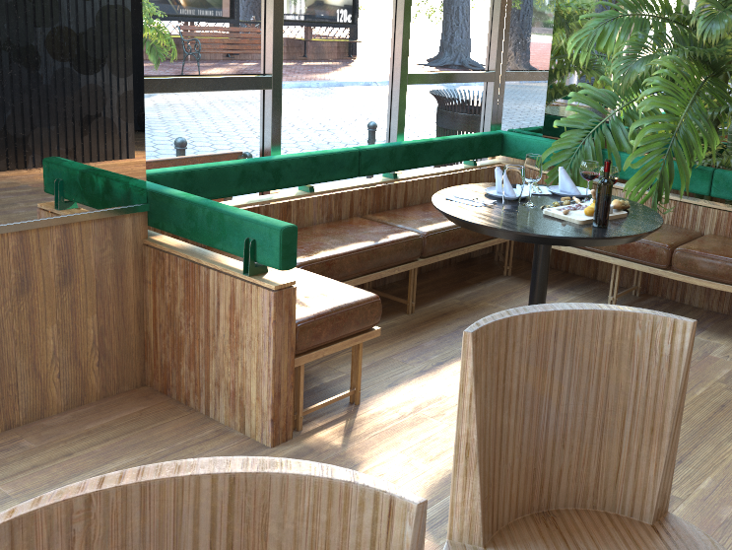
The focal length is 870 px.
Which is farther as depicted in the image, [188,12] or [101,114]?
[188,12]

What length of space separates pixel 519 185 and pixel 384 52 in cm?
159

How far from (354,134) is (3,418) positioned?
242cm

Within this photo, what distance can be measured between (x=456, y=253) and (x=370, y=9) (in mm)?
1451

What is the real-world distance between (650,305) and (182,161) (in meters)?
2.77

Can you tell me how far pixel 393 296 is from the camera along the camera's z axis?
486cm

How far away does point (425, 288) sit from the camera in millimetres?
5222

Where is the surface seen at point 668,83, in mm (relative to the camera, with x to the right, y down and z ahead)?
(1746, -1114, 4871)

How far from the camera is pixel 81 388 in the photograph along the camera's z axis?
12.0 feet

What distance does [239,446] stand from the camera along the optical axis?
337 cm

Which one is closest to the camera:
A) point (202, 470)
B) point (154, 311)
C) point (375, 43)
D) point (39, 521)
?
point (39, 521)

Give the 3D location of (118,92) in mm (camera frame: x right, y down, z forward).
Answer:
(-922, -691, 3437)

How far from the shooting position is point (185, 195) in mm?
3524

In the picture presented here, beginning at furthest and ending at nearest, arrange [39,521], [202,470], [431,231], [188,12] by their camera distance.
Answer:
1. [431,231]
2. [188,12]
3. [202,470]
4. [39,521]

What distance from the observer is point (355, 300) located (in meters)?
3.56

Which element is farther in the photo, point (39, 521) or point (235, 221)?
point (235, 221)

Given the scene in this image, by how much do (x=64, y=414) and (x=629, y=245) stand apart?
295 cm

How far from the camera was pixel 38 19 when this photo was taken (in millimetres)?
3156

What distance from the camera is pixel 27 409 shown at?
11.5 ft

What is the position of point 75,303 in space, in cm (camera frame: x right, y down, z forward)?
(-109, 10, 353)

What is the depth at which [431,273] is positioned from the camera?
18.1ft

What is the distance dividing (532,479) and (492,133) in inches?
169

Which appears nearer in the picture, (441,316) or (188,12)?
(188,12)
